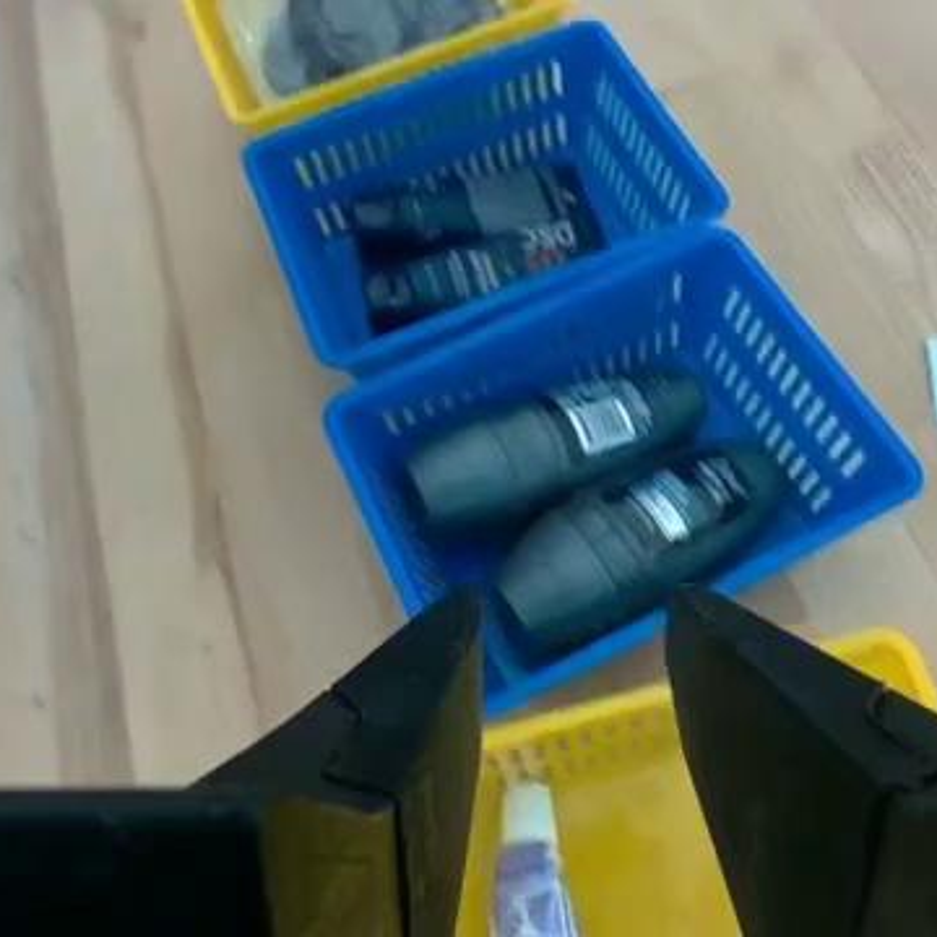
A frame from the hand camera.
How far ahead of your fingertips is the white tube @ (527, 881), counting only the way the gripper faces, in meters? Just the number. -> 0.085
